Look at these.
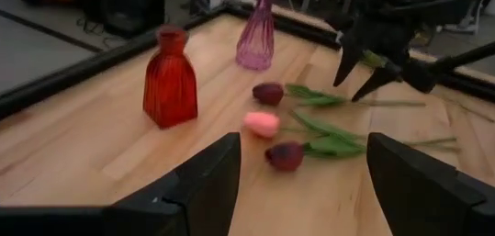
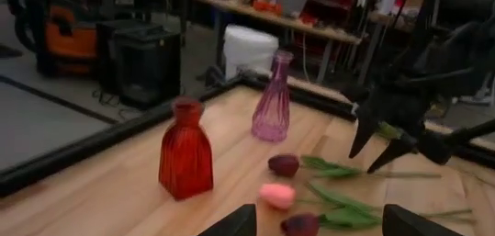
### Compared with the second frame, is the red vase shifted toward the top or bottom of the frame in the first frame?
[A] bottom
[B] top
B

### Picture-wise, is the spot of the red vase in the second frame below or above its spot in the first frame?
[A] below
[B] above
A

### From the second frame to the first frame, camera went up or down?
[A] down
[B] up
A

